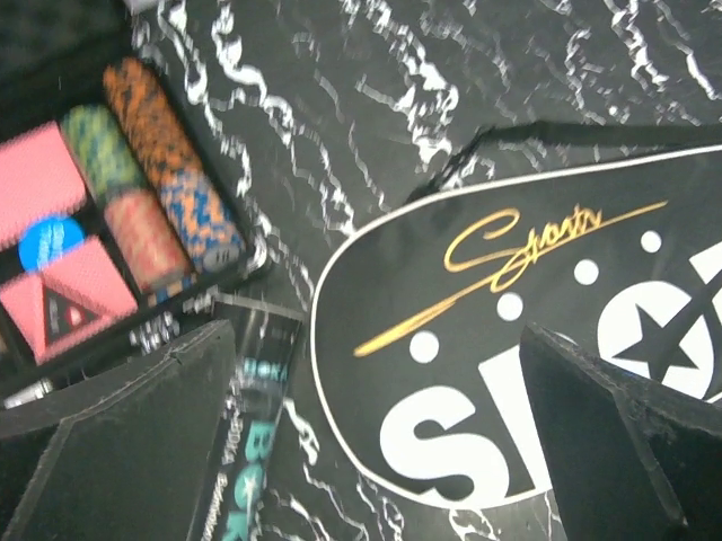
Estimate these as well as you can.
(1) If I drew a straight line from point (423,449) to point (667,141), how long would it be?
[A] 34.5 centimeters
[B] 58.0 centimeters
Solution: [A] 34.5 centimeters
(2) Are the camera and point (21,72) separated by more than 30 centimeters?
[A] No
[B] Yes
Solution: [B] Yes
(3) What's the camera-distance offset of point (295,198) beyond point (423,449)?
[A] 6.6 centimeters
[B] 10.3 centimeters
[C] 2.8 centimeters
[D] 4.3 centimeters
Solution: [A] 6.6 centimeters
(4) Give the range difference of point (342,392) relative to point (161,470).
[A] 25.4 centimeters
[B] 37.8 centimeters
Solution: [A] 25.4 centimeters
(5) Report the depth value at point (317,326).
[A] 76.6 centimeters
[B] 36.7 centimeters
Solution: [B] 36.7 centimeters
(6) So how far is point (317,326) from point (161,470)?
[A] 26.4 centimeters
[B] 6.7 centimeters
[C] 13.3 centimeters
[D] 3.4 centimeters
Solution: [A] 26.4 centimeters
